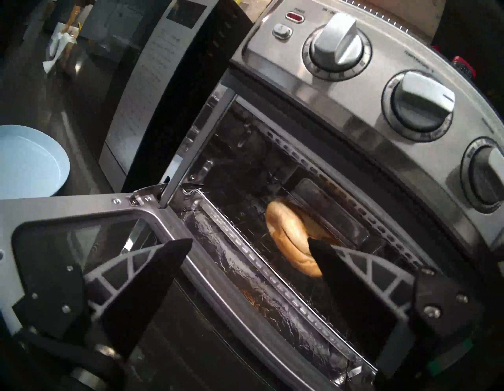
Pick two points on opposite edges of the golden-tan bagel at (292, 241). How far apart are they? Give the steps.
Physical size ~ 5.3 cm
Edges: (282, 254), (312, 218)
Size in the image = sqrt((312 - 282)**2 + (254 - 218)**2) = 47 px
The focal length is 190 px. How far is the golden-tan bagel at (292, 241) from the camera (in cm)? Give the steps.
Distance from the camera = focal length * physical size / size in the image = 190 * 5.3 / 47 = 21.4 cm
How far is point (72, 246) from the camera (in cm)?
18.2
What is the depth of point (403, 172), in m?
0.12
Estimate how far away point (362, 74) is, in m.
0.12
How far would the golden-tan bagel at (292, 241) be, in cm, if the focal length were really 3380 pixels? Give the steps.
Distance from the camera = focal length * physical size / size in the image = 3380 * 5.3 / 47 = 381.1 cm
